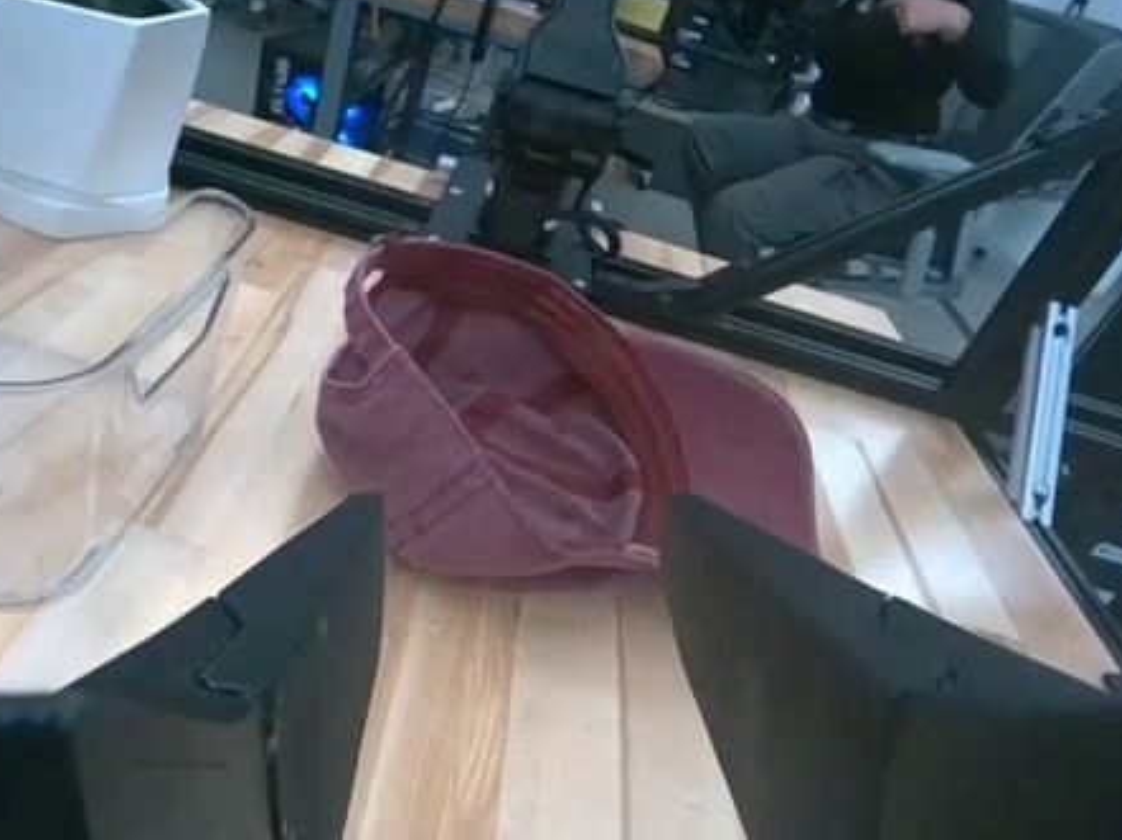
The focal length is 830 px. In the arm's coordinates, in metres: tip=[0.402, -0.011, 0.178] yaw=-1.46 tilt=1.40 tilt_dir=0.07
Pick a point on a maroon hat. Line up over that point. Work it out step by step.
Maroon hat: pixel (526, 420)
Spot straight below the gripper: below the image
Error right in the image ≈ 0.064 m
Error up in the image ≈ 0.302 m
Image right, in the arm's axes = (cos(yaw), sin(yaw)) = (cos(-1.46), sin(-1.46)) = (0.111, -0.994)
Image up, in the arm's axes = (-sin(yaw), cos(yaw)) = (0.994, 0.111)
Move = error right × image right + error up × image up = 0.064 × (0.111, -0.994) + 0.302 × (0.994, 0.111) = (0.307, -0.030) m
Target = tip + move = (0.402, -0.011) + (0.307, -0.030) = (0.709, -0.041) m
Length of the move = √(0.307² + (-0.030)²) = 0.308 m
Lined up before the move (within 0.02 m)? 0.308 ≥ 0.02, so no
